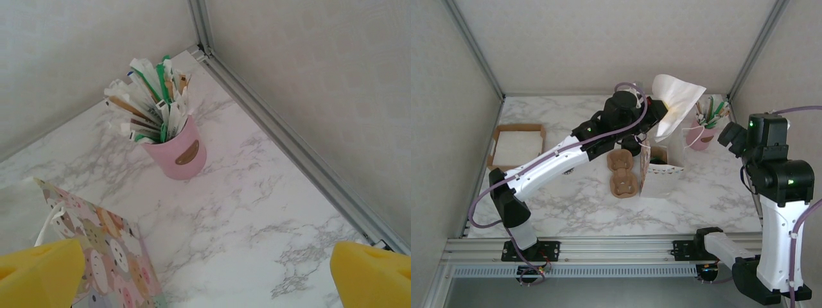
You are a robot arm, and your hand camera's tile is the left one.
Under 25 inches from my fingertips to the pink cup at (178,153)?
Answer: yes
